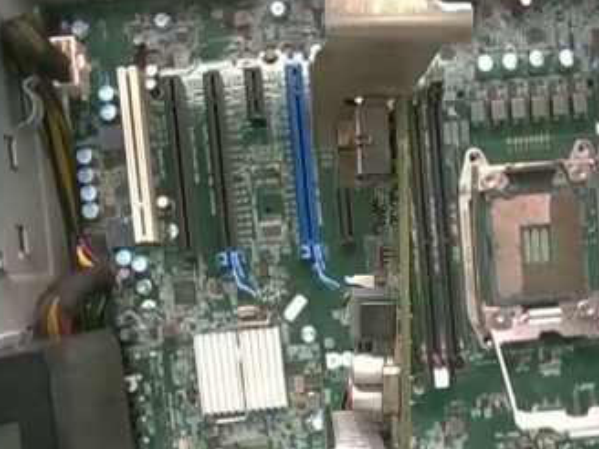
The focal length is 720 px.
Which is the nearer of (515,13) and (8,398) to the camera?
(8,398)

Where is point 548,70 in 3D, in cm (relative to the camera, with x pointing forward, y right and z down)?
(37.2, 12.7, -7.8)

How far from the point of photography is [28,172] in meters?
0.33

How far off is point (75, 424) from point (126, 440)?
69mm

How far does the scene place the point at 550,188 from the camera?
367 millimetres

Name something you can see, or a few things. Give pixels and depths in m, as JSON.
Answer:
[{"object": "green main board", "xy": [234, 230], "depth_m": 0.370}]

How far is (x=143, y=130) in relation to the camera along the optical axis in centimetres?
36.5

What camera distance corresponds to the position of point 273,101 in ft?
1.23

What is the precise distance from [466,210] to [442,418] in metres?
0.11

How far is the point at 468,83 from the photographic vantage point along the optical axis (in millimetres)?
373

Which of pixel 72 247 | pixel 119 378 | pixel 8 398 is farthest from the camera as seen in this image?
pixel 72 247

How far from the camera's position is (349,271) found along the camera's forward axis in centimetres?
36.9

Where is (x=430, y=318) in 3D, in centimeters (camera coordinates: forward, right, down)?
(36.4, 6.7, 4.8)

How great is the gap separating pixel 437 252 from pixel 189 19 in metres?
0.17

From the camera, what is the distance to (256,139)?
14.73 inches

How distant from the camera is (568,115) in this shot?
0.37 meters

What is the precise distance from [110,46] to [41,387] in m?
0.19

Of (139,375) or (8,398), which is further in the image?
(139,375)
